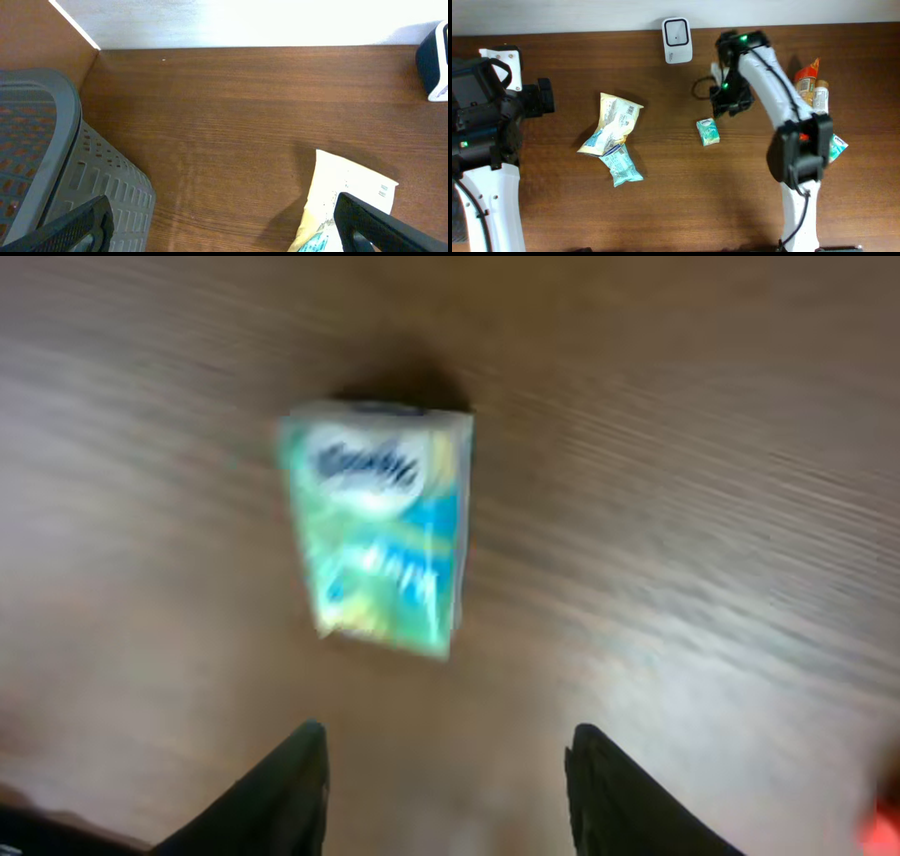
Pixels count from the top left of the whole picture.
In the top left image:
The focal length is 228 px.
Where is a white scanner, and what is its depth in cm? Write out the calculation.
Position in the image: (436, 63)
Opposite edges: (432, 31), (432, 101)
Size in pixels = 101 - 31 = 70 px
Actual size ~ 13.4 cm
Distance = focal length * actual size / size in pixels = 228 * 13.4 / 70 = 43.6 cm
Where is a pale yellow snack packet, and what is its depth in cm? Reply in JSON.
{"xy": [355, 179], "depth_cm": 34.5}
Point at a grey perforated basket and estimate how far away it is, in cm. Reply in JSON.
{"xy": [48, 161], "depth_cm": 17.2}
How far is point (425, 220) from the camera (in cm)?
34.7
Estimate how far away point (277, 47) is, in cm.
54.6
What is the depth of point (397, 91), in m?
0.446
